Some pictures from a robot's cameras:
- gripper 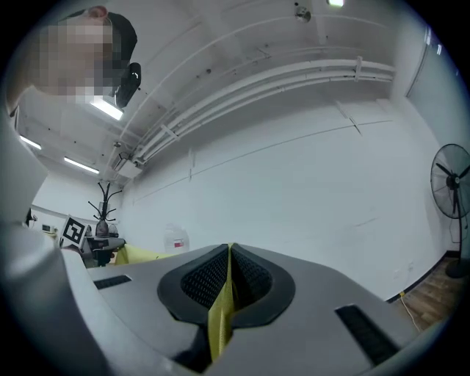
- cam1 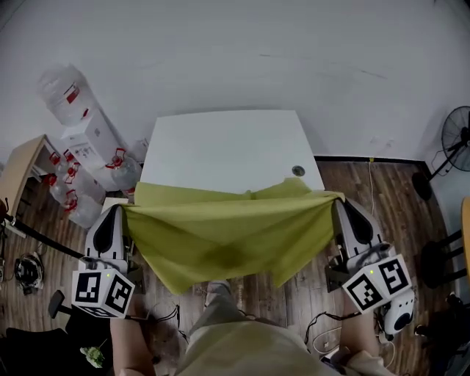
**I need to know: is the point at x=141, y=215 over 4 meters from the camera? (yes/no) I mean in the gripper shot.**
no

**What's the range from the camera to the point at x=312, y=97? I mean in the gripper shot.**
That's 1.20 meters.

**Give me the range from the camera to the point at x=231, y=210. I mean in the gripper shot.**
It's about 1.27 meters away.

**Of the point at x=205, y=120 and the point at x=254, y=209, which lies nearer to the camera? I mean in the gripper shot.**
The nearer one is the point at x=254, y=209.

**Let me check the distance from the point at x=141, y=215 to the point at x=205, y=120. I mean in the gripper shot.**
About 2.58 meters, straight-line.

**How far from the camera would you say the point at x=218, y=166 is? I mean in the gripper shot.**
1.53 meters from the camera.

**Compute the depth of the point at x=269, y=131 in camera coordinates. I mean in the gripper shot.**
Somewhere near 1.35 meters.

